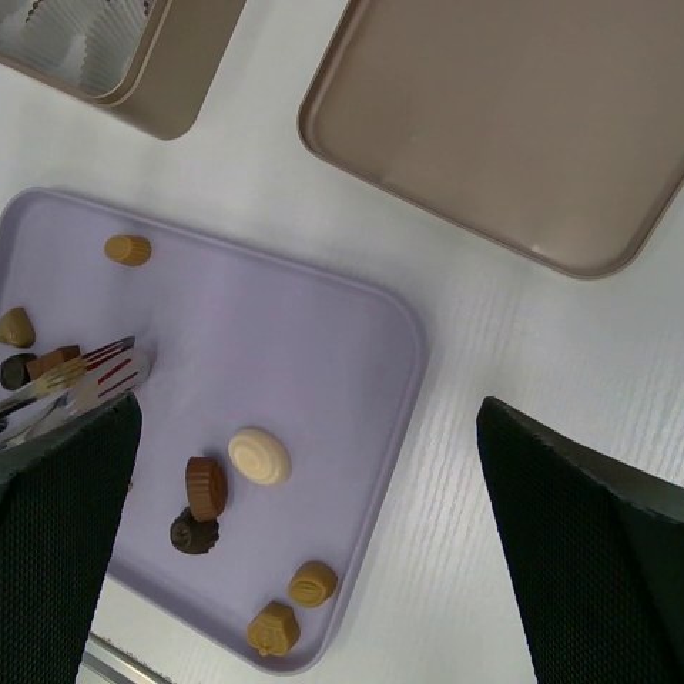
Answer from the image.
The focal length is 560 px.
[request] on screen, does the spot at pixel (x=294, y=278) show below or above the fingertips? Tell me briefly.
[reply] In the photo, the spot at pixel (x=294, y=278) is above the fingertips.
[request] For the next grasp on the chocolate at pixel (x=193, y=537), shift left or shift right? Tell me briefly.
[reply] Left, no doubt.
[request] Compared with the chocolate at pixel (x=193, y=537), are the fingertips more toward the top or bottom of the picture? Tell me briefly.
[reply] The fingertips are closer to the top edge than the chocolate at pixel (x=193, y=537).
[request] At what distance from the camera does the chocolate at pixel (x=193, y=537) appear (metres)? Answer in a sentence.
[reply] The depth is 0.317 meters.
